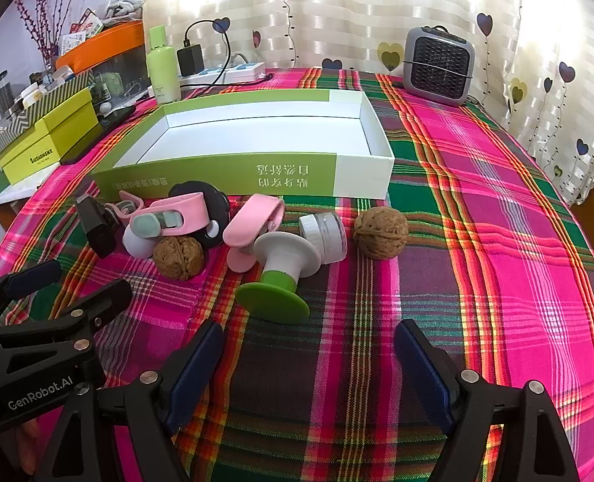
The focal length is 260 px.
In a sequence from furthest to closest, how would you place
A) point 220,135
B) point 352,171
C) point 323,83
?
point 323,83 → point 220,135 → point 352,171

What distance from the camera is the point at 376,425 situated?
86 mm

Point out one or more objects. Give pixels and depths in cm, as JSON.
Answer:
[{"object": "open green-and-white box", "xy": [241, 171], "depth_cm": 16.5}]

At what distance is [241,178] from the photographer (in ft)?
0.56

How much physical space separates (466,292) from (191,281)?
0.16 metres

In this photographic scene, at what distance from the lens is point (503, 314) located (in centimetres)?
11.2

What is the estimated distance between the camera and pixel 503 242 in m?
0.15

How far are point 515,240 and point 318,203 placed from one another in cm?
15.7

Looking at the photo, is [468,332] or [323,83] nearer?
[468,332]

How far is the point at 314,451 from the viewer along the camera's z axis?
0.262ft

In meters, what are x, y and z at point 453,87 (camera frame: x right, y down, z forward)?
(0.251, -0.257, 0.311)

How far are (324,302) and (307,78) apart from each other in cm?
43.6

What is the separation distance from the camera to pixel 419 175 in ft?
0.64

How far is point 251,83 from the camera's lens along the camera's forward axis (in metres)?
0.39

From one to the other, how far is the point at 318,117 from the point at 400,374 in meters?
0.26

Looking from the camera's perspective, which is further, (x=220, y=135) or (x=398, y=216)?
(x=220, y=135)

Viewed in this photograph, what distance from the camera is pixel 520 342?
0.324 feet

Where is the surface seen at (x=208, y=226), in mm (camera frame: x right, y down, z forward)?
(-52, -9, 147)
